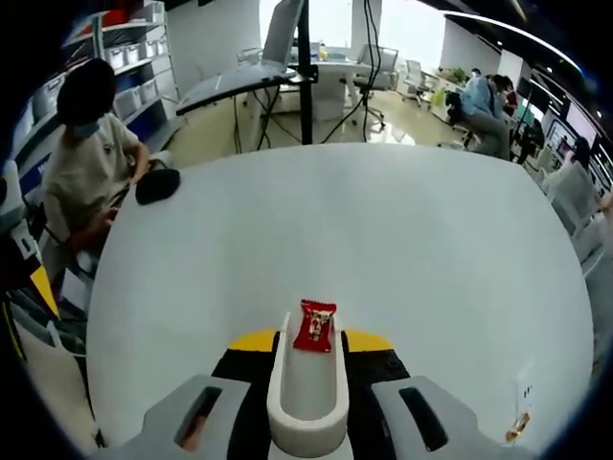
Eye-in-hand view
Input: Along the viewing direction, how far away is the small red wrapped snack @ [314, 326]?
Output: 156 millimeters
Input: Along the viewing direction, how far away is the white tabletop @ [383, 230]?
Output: 226 millimeters
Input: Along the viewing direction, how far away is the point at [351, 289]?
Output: 186 millimeters
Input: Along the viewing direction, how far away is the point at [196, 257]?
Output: 205 millimeters
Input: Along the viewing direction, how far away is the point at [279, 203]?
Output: 250 millimeters
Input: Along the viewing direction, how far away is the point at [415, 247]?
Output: 212 millimeters
